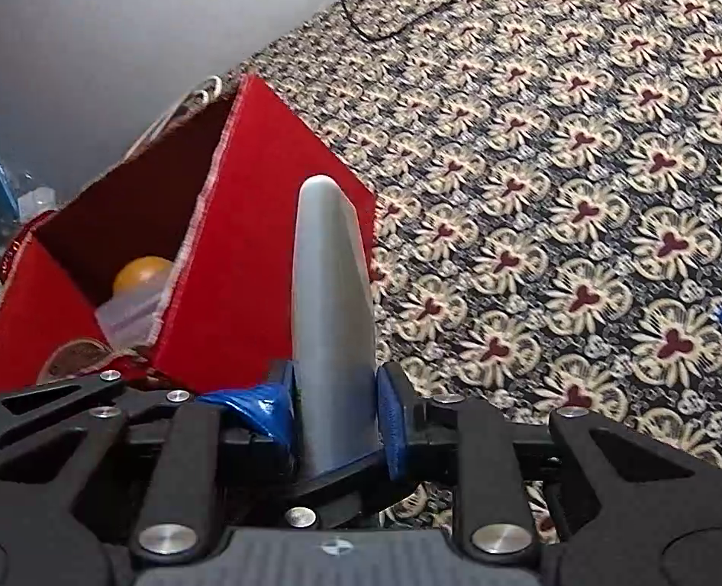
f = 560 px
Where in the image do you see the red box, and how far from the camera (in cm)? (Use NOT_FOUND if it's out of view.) (256, 240), 24.4 centimetres
